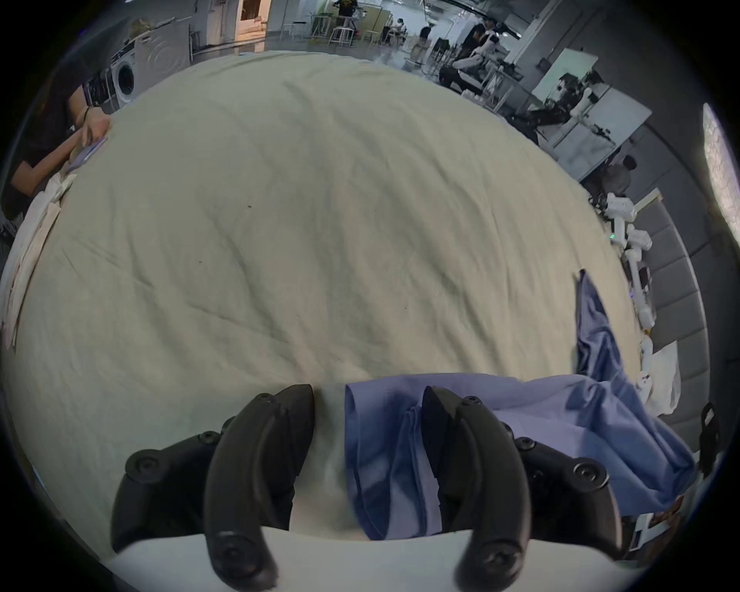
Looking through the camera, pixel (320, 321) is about 11.5 cm away.
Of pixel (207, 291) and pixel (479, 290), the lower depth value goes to pixel (207, 291).
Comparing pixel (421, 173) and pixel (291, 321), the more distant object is pixel (421, 173).
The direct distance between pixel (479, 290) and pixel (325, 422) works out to 13.8 cm.
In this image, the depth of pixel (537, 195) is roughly 27.1 cm.
